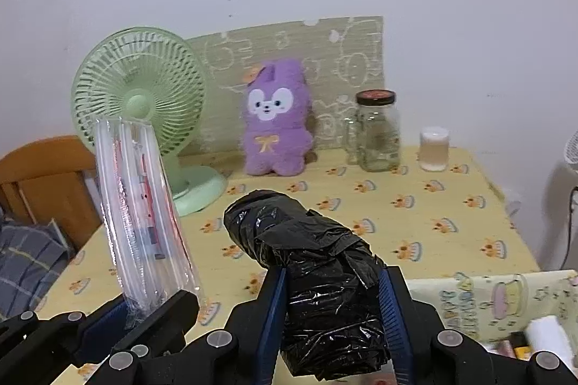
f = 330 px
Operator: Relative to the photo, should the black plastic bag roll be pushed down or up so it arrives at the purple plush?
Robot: up
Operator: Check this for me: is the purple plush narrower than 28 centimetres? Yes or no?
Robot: Yes
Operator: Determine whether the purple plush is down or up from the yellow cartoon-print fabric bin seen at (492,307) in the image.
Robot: up
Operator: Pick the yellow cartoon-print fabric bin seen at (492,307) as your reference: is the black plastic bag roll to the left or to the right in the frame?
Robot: left
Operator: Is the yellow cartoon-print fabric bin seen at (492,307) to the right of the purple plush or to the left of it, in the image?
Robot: right
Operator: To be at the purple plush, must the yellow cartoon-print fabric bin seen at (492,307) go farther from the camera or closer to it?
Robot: farther
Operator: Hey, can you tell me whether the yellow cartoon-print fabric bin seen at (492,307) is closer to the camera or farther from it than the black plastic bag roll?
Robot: farther
